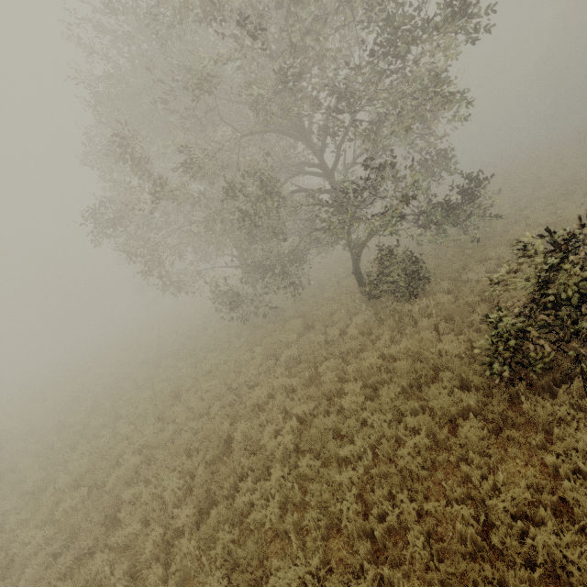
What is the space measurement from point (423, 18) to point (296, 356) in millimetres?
10960

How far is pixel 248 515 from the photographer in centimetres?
606

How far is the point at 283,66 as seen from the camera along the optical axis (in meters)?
8.01

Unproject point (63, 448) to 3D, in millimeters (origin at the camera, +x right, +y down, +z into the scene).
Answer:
(-9320, 6307, 11906)

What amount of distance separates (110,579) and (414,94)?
13923 millimetres

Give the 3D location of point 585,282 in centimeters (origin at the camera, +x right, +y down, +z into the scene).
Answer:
(482, -19, 484)

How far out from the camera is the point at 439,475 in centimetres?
473

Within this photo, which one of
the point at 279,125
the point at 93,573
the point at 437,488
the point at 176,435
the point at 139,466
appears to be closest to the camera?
the point at 437,488

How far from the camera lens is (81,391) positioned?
787 inches

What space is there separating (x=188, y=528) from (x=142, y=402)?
8719 mm

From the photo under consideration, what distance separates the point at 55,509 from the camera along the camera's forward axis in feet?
27.0

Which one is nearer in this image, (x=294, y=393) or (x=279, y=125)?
(x=294, y=393)

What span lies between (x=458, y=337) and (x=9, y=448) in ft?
70.2

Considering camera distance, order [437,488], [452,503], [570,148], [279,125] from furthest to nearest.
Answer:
[570,148], [279,125], [437,488], [452,503]

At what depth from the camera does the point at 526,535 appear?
3.94 m

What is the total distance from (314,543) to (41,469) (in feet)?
38.8

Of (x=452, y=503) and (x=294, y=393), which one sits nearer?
(x=452, y=503)

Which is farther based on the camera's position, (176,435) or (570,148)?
(570,148)

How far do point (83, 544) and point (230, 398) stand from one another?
4.85 metres

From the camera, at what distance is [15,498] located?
961 cm

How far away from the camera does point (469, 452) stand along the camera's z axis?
5145 mm
